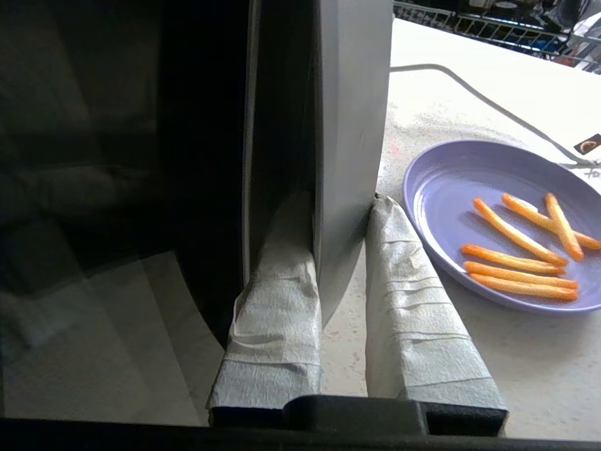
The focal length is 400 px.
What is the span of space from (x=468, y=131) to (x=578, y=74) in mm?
275

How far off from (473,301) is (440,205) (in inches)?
3.84

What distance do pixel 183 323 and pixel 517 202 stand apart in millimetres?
314

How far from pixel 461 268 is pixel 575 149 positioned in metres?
0.240

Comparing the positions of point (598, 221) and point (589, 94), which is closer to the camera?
point (598, 221)

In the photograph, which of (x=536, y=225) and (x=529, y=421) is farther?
(x=536, y=225)

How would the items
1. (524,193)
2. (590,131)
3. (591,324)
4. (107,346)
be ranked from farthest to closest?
(590,131) → (524,193) → (591,324) → (107,346)

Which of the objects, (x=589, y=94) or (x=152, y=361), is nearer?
(x=152, y=361)

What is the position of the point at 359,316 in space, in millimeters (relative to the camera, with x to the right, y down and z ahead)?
(42, 66, 293)

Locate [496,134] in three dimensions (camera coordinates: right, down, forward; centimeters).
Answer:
(22.3, -10.3, 45.9)

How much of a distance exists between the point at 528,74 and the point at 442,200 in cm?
33.3

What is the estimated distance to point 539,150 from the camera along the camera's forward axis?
17.51 inches

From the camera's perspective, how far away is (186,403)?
24.5 cm

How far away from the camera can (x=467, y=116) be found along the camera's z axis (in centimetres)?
47.9

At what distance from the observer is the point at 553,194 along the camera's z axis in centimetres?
39.6

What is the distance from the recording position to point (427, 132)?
451 millimetres

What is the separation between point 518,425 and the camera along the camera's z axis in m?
0.257

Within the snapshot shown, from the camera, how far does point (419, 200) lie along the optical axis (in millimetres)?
366

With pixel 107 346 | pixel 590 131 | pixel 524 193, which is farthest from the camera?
pixel 590 131

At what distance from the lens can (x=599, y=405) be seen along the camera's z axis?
0.271 metres

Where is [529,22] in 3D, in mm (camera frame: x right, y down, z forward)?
(506, -449, 888)

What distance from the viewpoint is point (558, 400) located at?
0.271 meters
